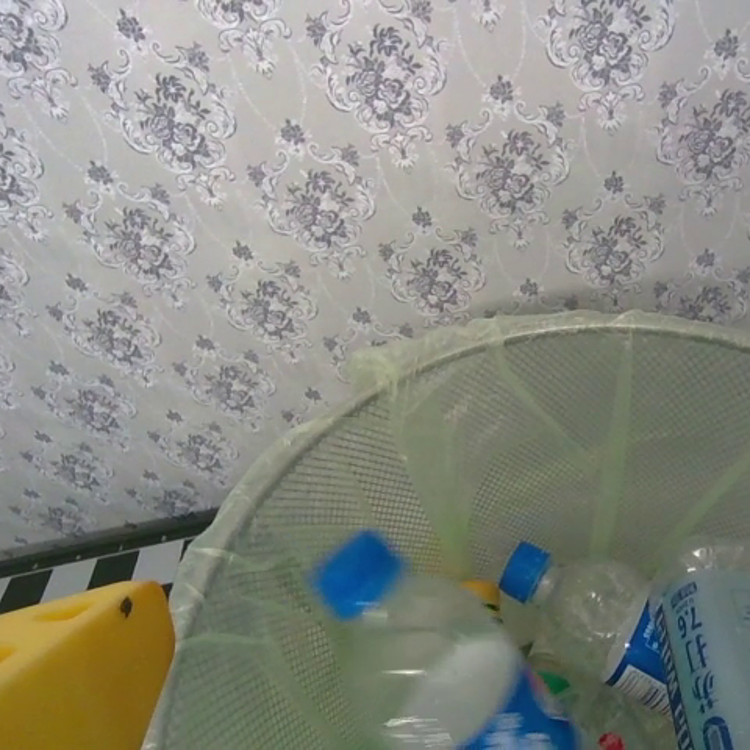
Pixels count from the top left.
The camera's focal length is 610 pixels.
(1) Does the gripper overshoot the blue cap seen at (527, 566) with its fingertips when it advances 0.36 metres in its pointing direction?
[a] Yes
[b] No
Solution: [a] Yes
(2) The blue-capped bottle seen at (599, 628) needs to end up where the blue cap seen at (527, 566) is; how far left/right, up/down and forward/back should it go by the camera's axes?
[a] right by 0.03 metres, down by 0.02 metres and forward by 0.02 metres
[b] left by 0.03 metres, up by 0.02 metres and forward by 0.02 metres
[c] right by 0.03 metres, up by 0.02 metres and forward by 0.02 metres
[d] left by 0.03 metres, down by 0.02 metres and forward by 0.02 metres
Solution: [b] left by 0.03 metres, up by 0.02 metres and forward by 0.02 metres
